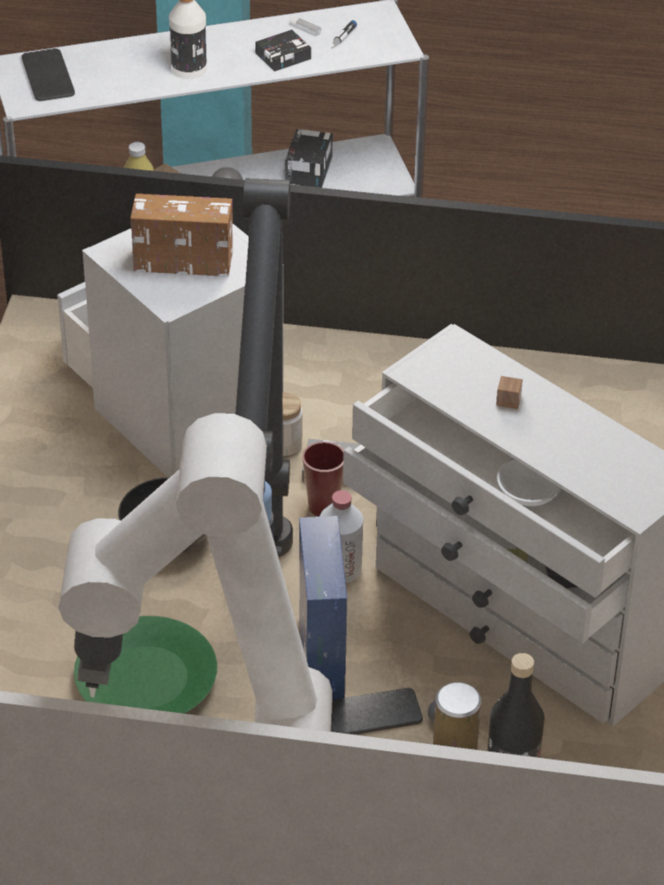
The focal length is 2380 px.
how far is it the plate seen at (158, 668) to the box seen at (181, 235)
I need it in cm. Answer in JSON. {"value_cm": 68}
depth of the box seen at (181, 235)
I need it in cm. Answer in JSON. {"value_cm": 374}
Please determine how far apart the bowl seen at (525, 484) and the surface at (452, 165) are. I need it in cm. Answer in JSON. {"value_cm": 253}
